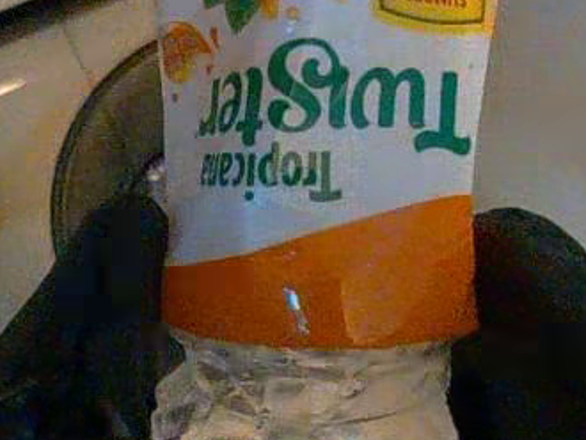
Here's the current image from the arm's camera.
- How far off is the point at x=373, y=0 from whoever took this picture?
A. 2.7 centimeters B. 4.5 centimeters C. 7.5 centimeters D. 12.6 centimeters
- C
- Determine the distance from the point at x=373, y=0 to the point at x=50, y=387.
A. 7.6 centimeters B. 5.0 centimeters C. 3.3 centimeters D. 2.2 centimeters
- B
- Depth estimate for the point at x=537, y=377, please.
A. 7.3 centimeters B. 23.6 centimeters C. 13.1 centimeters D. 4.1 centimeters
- A
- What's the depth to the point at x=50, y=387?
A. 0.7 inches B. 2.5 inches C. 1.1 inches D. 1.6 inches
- B
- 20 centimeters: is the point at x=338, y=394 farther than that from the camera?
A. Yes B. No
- B
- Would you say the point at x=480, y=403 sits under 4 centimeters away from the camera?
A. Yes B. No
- B
